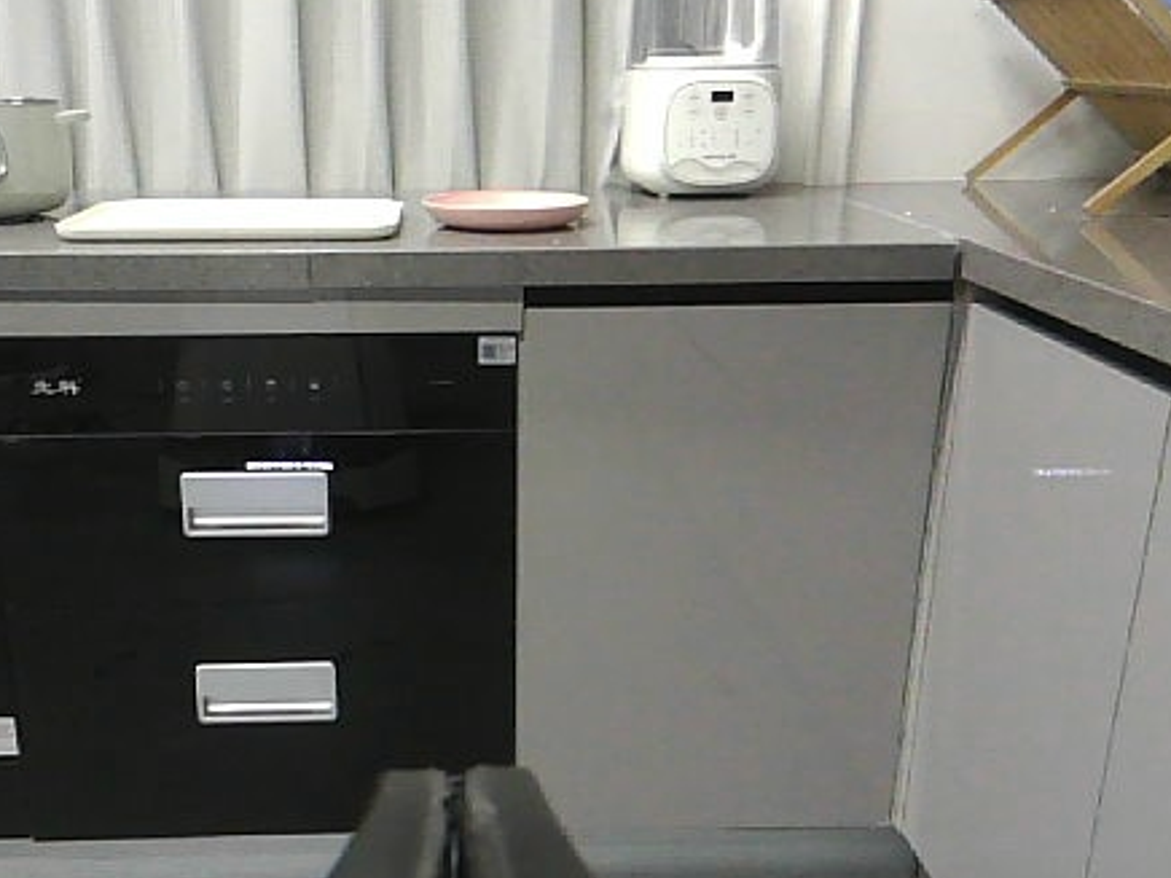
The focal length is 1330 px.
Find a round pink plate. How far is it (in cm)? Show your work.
Location: (492, 216)
Opposite edges: (428, 210), (584, 210)
Apparent size = 584 - 428 = 156 px
Actual size ≈ 17.7 cm
Depth = focal length * actual size / apparent size = 1330 * 17.7 / 156 = 150.9 cm
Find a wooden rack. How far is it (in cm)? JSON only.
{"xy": [1107, 33], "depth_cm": 160.5}
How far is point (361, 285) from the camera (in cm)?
139.2
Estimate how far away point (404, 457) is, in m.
1.473
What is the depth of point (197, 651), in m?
1.548
